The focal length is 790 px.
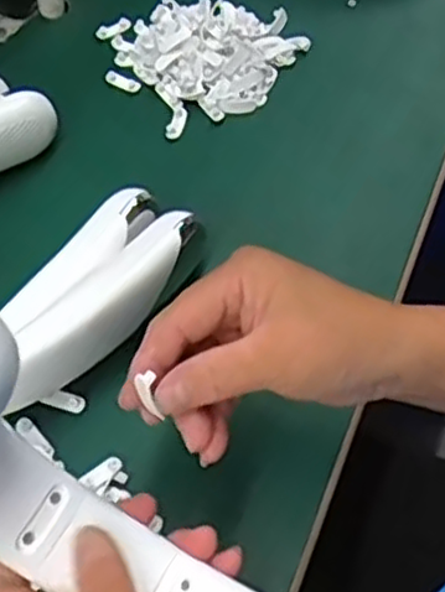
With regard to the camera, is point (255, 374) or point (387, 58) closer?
point (255, 374)

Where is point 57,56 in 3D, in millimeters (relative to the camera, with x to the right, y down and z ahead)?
(-128, -186, 610)

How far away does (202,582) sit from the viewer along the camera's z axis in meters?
0.351

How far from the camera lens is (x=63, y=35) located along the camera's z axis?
0.621 meters

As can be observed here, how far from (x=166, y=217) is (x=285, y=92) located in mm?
166

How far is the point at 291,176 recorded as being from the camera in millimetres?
561

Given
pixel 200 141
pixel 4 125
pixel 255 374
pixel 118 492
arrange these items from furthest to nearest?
pixel 200 141, pixel 4 125, pixel 118 492, pixel 255 374

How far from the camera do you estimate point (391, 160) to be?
55.3cm

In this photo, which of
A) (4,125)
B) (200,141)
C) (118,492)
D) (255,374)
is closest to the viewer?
(255,374)

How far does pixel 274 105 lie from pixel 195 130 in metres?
0.062

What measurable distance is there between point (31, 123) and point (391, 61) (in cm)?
26.4

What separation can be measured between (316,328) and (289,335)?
0.013 meters

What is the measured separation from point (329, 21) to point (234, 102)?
0.380 feet

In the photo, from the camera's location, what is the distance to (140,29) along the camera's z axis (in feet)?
1.989

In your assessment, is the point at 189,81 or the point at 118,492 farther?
the point at 189,81

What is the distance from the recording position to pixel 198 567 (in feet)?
1.166

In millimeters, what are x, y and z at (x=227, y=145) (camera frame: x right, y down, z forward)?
(3, -110, 571)

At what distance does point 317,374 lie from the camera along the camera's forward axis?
0.346 m

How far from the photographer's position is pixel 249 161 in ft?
1.860

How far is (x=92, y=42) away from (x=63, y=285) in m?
0.236

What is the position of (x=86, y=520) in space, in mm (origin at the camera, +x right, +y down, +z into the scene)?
(-56, 92, 346)

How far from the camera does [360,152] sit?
0.554 metres
